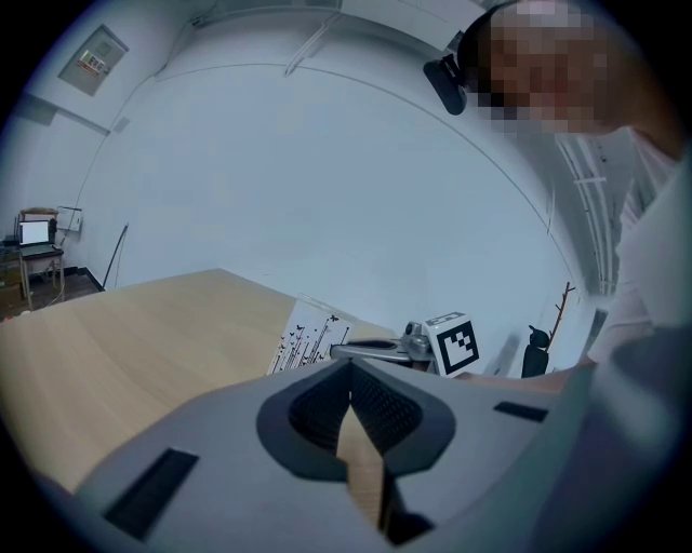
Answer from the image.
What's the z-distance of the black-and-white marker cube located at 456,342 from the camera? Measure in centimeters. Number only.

17

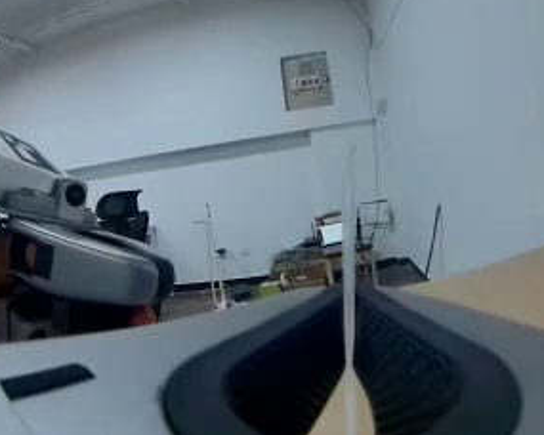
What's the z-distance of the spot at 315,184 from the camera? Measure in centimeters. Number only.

265

